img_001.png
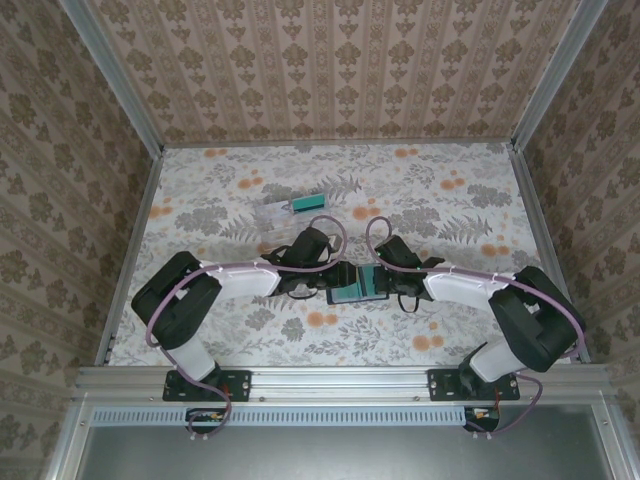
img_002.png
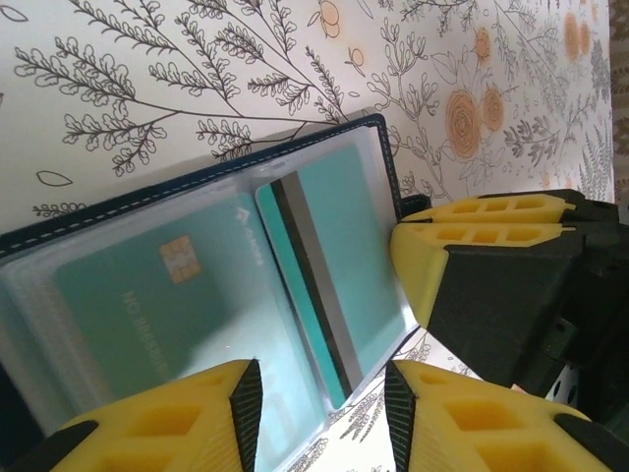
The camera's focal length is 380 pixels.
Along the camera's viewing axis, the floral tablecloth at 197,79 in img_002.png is 0.114m out.
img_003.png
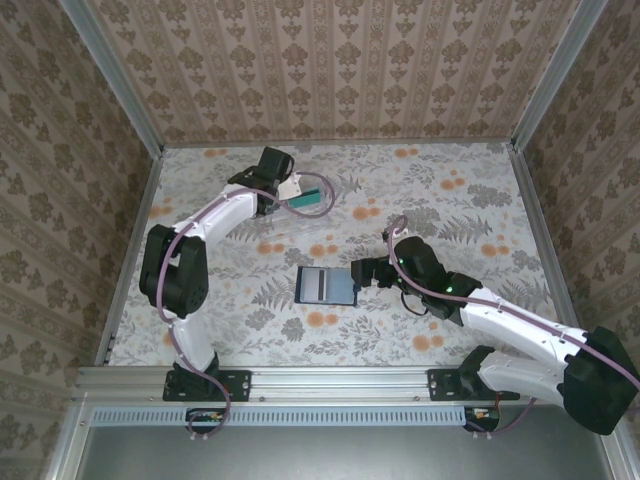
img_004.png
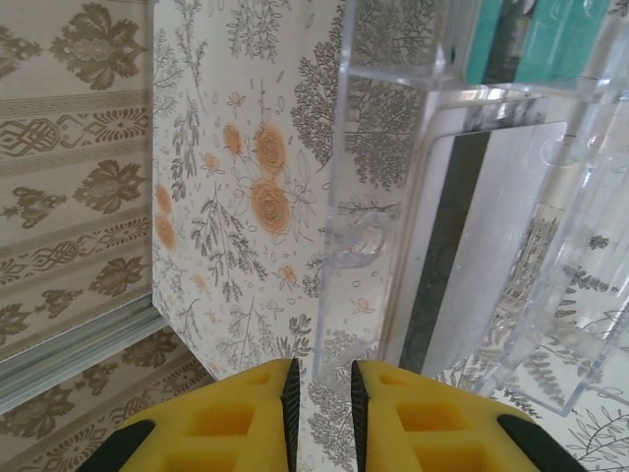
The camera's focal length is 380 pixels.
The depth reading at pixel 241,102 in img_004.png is 0.255m.
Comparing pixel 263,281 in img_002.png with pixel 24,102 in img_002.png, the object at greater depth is pixel 263,281 in img_002.png.
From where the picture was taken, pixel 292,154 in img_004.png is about 0.241m away.
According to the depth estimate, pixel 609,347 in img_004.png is 0.158m from the camera.
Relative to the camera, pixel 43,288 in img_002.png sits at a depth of 0.086m.
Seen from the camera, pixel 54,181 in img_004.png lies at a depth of 0.354m.
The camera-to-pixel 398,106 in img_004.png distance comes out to 0.183m.
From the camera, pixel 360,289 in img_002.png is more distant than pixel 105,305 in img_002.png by 0.056m.
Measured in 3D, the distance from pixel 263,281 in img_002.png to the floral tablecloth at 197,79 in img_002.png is 0.065m.
